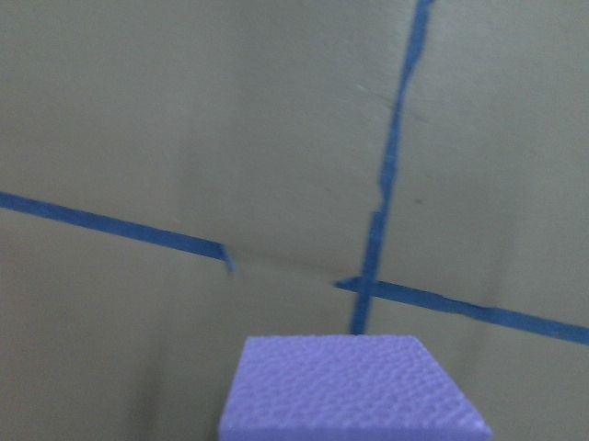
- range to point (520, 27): 0.257 metres
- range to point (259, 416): 0.098 metres
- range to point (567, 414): 0.248 metres
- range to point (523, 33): 0.256 metres
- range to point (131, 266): 0.267 metres
